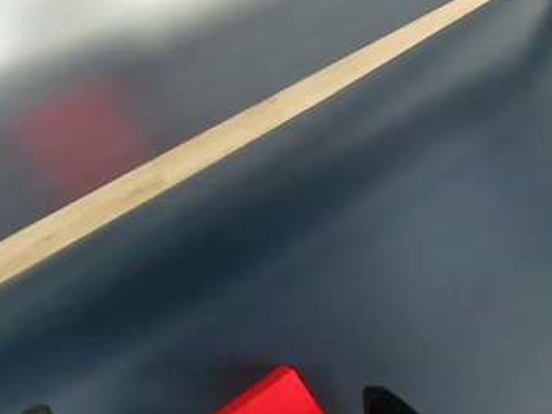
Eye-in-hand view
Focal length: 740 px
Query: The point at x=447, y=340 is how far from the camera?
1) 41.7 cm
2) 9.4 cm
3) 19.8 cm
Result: 3)
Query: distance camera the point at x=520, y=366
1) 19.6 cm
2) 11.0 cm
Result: 1)
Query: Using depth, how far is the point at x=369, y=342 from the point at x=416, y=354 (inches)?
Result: 0.5 in
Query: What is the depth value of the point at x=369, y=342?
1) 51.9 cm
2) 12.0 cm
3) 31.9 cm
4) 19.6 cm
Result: 4)
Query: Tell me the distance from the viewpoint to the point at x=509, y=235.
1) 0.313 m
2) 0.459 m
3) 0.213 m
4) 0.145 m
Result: 3)
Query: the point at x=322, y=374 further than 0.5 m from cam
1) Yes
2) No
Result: 2)
